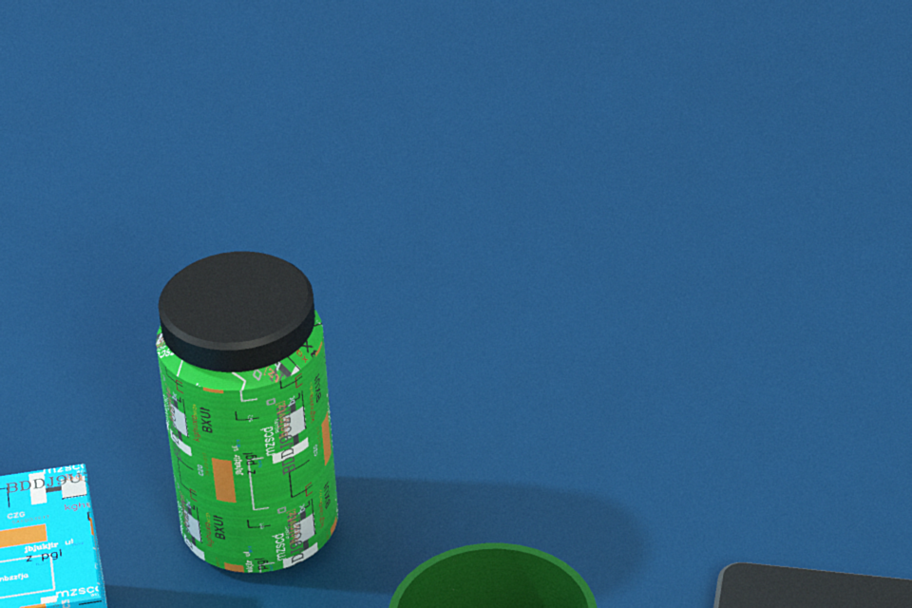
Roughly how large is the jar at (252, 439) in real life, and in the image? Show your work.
Real size ~ 13.2 cm
Opposite edges: (228, 252), (270, 570)
Size in pixels = sqrt((270 - 228)**2 + (570 - 252)**2) = 321 px
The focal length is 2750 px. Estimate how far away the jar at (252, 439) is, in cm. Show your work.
Depth = focal length * real size / size in pixels = 2750 * 13.2 / 321 = 113.1 cm
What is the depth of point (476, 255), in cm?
128.1
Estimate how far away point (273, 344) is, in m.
1.047
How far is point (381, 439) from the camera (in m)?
1.183
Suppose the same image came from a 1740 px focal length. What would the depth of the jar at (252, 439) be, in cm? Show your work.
Depth = focal length * real size / size in pixels = 1740 * 13.2 / 321 = 71.6 cm
